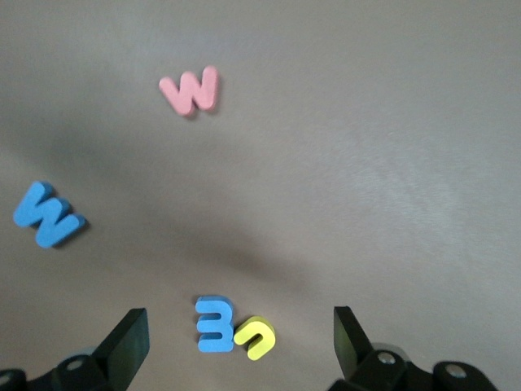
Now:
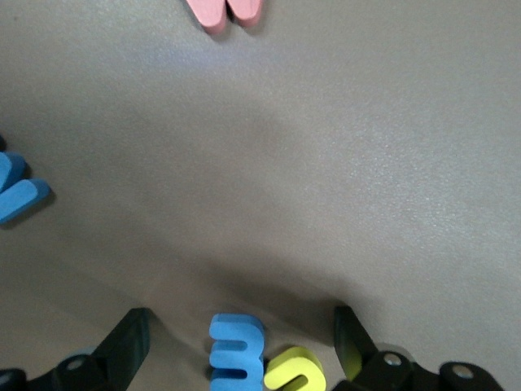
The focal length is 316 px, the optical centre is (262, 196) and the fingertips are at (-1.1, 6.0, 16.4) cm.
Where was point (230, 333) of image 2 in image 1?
[210, 308]
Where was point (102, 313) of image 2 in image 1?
[123, 301]
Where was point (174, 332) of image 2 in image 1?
[173, 310]
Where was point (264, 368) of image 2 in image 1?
[233, 331]
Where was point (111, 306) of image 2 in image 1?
[130, 296]
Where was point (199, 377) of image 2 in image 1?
[190, 340]
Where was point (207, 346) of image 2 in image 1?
[195, 319]
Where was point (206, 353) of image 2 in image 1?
[194, 323]
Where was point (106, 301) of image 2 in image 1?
[126, 293]
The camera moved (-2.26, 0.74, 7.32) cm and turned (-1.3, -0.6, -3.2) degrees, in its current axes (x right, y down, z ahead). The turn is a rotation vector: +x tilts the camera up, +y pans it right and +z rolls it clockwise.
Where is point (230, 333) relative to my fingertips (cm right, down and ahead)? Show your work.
Same point in image 1: (210, 308)
Lens distortion: small
With the camera's turn undone = (210, 308) rotated by (1.3, 0.6, 3.2) degrees = (208, 297)
Disparity in y = 297 - 333 = -36 px
Pixels from centre = 297 - 196 = 101 px
Depth = (focal length * move down - pixels from centre * move ahead) / disparity = (316 * 0.74 - 101 * 7.32) / (-36) = (233.84 - 739.32) / (-36) = -505.48 / (-36) = 14.0 cm
Right of the camera = (x - centre x) * depth / focal length = (230 - 262) * 14.0 / 316 = -1.4 cm
Down from the camera = (y - centre y) * depth / focal length = (333 - 196) * 14.0 / 316 = 6.1 cm
From the fingertips = (right, down, depth) - fingertips = (-1.4, 6.1, 14.0) - (-1.1, 6.0, 16.4) = (-0.3, 0.1, -2.4) cm
Would closing now pinch that exact spot? yes
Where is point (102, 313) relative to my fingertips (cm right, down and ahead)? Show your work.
Same point in image 1: (123, 301)
Lens distortion: small
With the camera's turn undone = (123, 301) rotated by (1.3, 0.6, 3.2) degrees = (123, 285)
Disparity in y = 285 - 313 = -28 px
Pixels from centre = 285 - 196 = 89 px
Depth = (focal length * move down - pixels from centre * move ahead) / disparity = (316 * 0.74 - 89 * 7.32) / (-28) = (233.84 - 651.48) / (-28) = -417.64 / (-28) = 14.9 cm
Right of the camera = (x - centre x) * depth / focal length = (102 - 262) * 14.9 / 316 = -7.5 cm
Down from the camera = (y - centre y) * depth / focal length = (313 - 196) * 14.9 / 316 = 5.5 cm
From the fingertips = (right, down, depth) - fingertips = (-7.5, 5.5, 14.9) - (-1.1, 6.0, 16.4) = (-6.4, -0.5, -1.5) cm
Would closing now pinch that exact spot? no
